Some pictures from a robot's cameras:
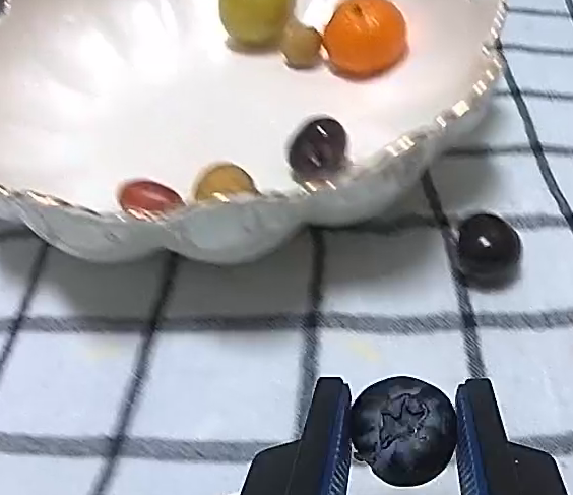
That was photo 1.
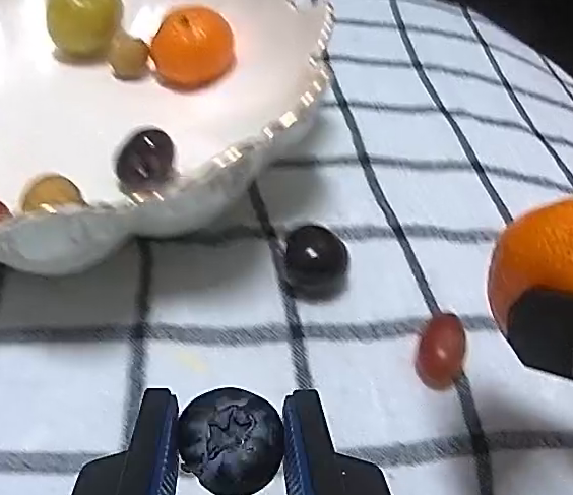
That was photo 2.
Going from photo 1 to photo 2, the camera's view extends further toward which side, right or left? Right
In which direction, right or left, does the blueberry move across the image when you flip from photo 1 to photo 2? Left
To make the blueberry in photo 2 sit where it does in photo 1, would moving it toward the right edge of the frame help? Yes
